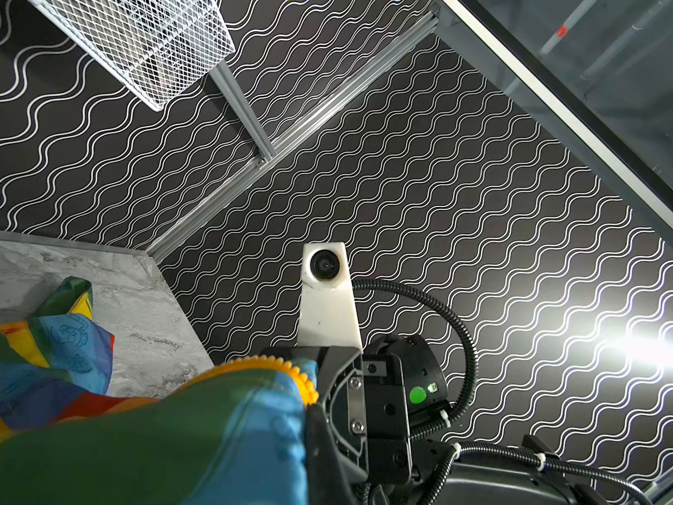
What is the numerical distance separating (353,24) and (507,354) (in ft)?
2.232

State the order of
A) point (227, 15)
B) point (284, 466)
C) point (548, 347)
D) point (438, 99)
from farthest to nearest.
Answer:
point (438, 99) > point (548, 347) > point (227, 15) > point (284, 466)

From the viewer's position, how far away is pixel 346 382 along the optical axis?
17.7 centimetres

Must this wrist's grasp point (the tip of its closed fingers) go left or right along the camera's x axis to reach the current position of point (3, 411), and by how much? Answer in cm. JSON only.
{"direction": "left", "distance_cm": 28.4}

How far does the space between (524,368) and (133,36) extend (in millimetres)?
752

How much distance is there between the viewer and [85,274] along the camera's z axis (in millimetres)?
432

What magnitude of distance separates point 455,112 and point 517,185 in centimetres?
20.2

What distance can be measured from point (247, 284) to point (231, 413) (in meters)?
0.587

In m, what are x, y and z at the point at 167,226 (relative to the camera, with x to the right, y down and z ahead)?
(-0.382, -0.056, 0.591)

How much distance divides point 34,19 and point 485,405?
84.5 centimetres

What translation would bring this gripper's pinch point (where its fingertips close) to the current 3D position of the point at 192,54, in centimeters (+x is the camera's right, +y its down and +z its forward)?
(-12.5, -22.1, 14.7)

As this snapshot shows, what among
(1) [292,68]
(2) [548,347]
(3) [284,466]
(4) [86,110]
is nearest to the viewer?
(3) [284,466]

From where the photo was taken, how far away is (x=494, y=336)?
605mm

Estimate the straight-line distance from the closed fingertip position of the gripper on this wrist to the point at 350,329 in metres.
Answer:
0.106

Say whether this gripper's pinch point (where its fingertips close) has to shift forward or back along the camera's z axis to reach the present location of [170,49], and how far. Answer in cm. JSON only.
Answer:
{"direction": "forward", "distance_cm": 13.3}

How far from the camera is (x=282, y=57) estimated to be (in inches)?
18.79

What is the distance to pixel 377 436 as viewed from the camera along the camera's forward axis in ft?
0.595

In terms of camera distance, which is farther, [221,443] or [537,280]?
[537,280]

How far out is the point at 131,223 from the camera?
0.511 metres

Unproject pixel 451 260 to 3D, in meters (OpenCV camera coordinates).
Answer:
(0.238, 0.013, 0.624)

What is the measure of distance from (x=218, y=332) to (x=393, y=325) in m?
0.393

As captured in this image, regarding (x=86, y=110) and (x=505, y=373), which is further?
(x=505, y=373)

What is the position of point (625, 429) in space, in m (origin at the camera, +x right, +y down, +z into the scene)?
(0.509, 0.293, 0.574)

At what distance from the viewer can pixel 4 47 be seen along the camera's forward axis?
237mm

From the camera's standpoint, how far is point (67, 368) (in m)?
0.282

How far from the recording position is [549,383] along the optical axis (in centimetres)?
59.0
